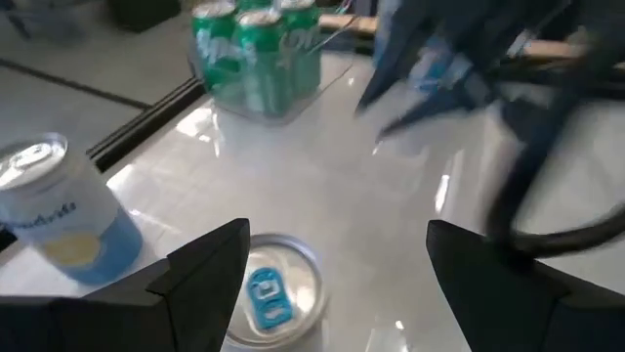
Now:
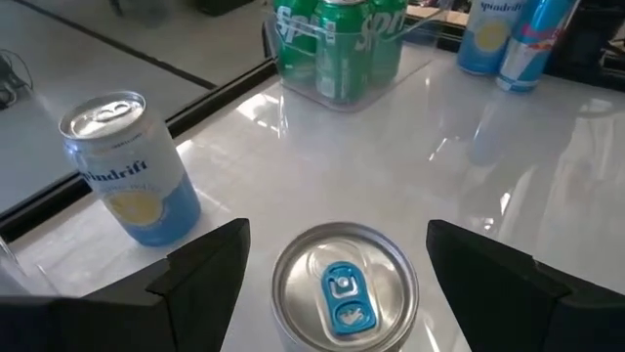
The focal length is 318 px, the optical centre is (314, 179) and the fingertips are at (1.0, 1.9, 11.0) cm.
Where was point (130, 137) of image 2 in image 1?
[55, 180]
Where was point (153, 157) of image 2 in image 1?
[83, 197]
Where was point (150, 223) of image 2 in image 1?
[89, 262]
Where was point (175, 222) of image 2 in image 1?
[115, 256]
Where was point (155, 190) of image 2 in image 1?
[89, 228]
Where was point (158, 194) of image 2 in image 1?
[93, 231]
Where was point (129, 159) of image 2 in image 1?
[57, 202]
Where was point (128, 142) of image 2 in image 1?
[54, 185]
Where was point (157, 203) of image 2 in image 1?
[94, 241]
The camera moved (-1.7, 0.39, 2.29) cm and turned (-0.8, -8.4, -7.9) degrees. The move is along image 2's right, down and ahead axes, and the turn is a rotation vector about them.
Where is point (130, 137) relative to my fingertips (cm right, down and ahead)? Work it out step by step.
Match in image 1: (55, 180)
Lens distortion: small
Corrected for the turn = (55, 180) rotated by (0.8, 8.4, 7.9) degrees = (127, 147)
Shift in y = 147 - 137 = 10 px
Pixels from centre = 147 - 179 = -32 px
Depth = (focal length × move down - pixels from centre × move ahead) / shift = (318 × 0.39 - (-32) × 2.29) / 10 = (124.02 - (-73.28)) / 10 = 197.3 / 10 = 19.7 cm
Right of the camera = (x - centre x) × depth / focal length = (130 - 314) × 19.7 / 318 = -11.4 cm
Down from the camera = (y - centre y) × depth / focal length = (137 - 179) × 19.7 / 318 = -2.6 cm
Offset = (right, down, depth) - fingertips = (-11.4, -2.6, 19.7) - (1.0, 1.9, 11.0) = (-12.4, -4.5, 8.7) cm
If I closed now, would that point be between the fingertips? no
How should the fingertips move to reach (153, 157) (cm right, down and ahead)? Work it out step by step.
Match in image 1: (83, 197)
Lens distortion: small
Corrected for the turn = (83, 197) rotated by (0.8, 8.4, 7.9) degrees = (148, 165)
Shift in y = 165 - 157 = 8 px, too small to triangulate
Estimated depth ≈ 22.1 cm
Right of the camera = (x - centre x) × depth / focal length = (153 - 314) × 22.1 / 318 = -11.2 cm
Down from the camera = (y - centre y) × depth / focal length = (157 - 179) × 22.1 / 318 = -1.5 cm
Offset = (right, down, depth) - fingertips = (-11.2, -1.5, 22.1) - (1.0, 1.9, 11.0) = (-12.2, -3.4, 11.1) cm
If I closed now, would that point be between the fingertips? no
